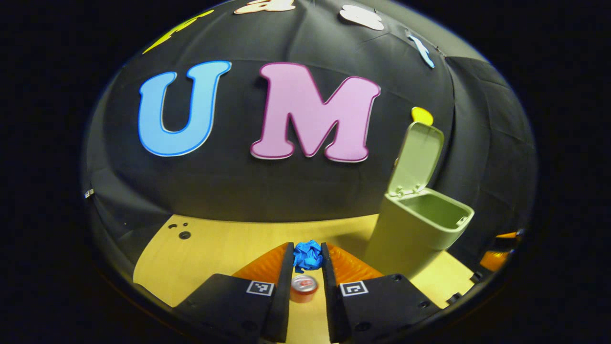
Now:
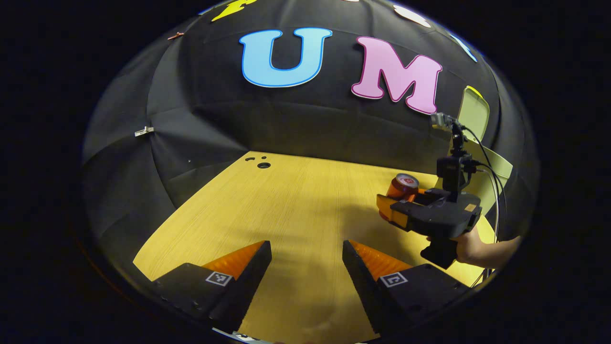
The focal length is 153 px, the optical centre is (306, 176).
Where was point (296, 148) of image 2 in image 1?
[211, 215]
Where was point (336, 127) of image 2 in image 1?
[243, 193]
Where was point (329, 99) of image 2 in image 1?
[229, 164]
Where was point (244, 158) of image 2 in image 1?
[167, 225]
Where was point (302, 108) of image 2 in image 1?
[203, 176]
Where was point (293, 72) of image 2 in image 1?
[183, 135]
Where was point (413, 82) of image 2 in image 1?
[336, 122]
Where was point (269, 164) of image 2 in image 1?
[190, 234]
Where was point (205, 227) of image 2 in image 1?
out of view
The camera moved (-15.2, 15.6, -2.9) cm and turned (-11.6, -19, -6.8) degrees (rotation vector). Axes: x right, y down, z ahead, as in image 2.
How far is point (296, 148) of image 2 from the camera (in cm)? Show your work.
Same point in image 1: (211, 215)
Lens distortion: too large to triangulate
Estimated depth ≈ 62.6 cm
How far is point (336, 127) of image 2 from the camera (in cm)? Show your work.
Same point in image 1: (243, 193)
Lens distortion: too large to triangulate
Estimated depth ≈ 53.3 cm
